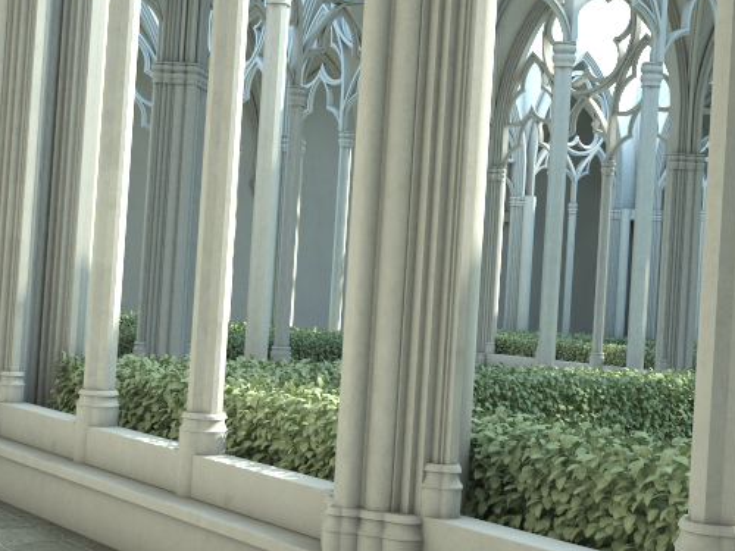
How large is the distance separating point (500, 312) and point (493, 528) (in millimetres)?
30788

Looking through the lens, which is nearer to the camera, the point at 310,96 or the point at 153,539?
the point at 153,539

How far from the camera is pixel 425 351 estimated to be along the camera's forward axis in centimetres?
540

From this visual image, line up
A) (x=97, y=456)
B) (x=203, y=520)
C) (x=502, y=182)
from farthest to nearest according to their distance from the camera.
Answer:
(x=502, y=182) > (x=97, y=456) > (x=203, y=520)

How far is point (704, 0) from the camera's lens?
20.1 m

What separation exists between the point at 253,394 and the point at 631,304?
6.94m

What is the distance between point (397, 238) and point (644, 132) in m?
8.54

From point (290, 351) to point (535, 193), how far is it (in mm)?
20712

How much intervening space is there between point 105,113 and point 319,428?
2.58 metres

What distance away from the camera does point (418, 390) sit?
5.41 m

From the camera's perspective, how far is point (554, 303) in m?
12.6

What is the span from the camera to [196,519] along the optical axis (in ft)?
21.0

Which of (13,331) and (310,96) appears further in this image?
(310,96)

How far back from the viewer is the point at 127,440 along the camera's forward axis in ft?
24.4

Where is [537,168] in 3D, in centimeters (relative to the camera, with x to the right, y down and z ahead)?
(398, -252, 3067)

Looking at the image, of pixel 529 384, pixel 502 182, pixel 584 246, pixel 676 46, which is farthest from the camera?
pixel 584 246

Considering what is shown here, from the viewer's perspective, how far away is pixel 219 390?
6967 mm

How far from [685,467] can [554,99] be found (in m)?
8.10

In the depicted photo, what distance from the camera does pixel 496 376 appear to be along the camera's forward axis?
11061mm

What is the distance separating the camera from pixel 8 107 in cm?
910

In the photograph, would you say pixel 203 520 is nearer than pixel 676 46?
Yes

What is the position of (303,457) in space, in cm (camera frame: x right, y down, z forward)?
(-34, 97, 690)

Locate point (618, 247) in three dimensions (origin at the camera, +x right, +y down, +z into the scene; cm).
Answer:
(618, -69, 3228)
